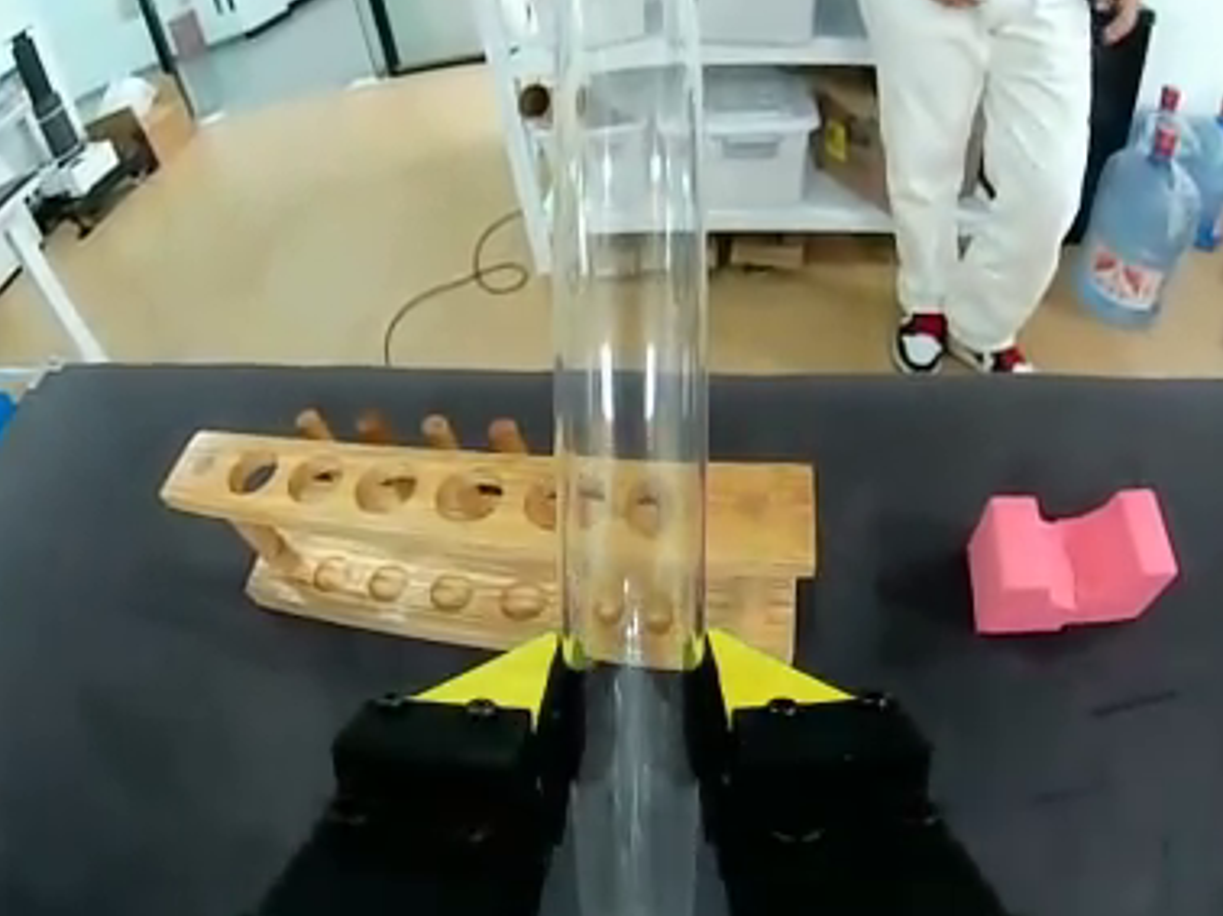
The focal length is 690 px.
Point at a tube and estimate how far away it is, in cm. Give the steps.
Position in the image: (626, 98)
Edges: (558, 448), (706, 448)
Span in pixels = 706 − 558 = 148 px
True span ≈ 2.1 cm
Distance from the camera = focal length × true span ÷ span in pixels = 690 × 2.1 ÷ 148 = 9.8 cm
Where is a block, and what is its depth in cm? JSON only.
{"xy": [1024, 590], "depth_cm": 21.4}
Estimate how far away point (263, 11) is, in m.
3.27
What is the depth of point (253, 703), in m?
0.24
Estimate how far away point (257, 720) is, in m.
0.23
